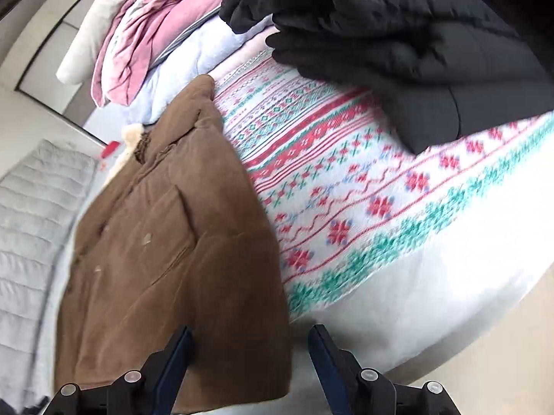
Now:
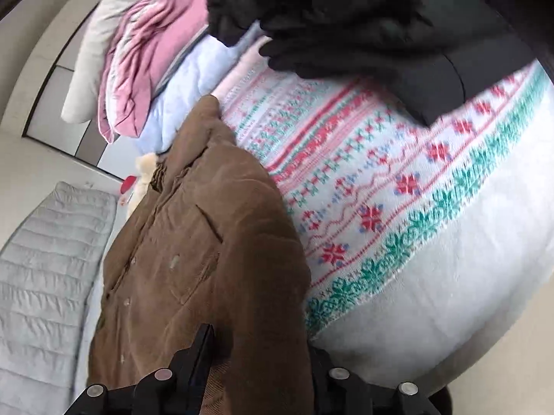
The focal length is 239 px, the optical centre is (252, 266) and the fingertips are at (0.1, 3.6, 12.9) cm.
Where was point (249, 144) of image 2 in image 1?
[236, 133]
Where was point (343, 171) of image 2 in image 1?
[321, 180]
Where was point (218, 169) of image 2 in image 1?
[201, 154]
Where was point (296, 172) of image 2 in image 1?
[276, 172]
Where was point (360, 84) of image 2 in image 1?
[358, 97]
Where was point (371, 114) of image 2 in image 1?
[361, 129]
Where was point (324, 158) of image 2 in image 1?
[305, 164]
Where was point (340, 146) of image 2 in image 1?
[324, 155]
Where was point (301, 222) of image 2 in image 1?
[274, 223]
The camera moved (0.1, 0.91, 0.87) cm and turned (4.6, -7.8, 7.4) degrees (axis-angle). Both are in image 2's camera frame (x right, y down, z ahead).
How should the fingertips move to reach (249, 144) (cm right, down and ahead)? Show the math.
Match in image 1: (236, 133)
Lens distortion: too large to triangulate
Depth by eye ~ 27.5 cm
Right of the camera ~ -0.3 cm
Down from the camera ~ -15.5 cm
From the fingertips = (right, down, depth) - fingertips = (-0.3, -15.5, 27.5) - (0.1, 3.6, 12.9) = (-0.4, -19.1, 14.6) cm
Between the fingers? no
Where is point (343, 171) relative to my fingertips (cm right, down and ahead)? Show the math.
Match in image 1: (321, 180)
Lens distortion: too large to triangulate
Depth by eye ~ 14.2 cm
Right of the camera ~ 6.1 cm
Down from the camera ~ -6.4 cm
From the fingertips = (right, down, depth) - fingertips = (6.1, -6.4, 14.2) - (0.1, 3.6, 12.9) = (6.0, -10.0, 1.3) cm
Between the fingers? no
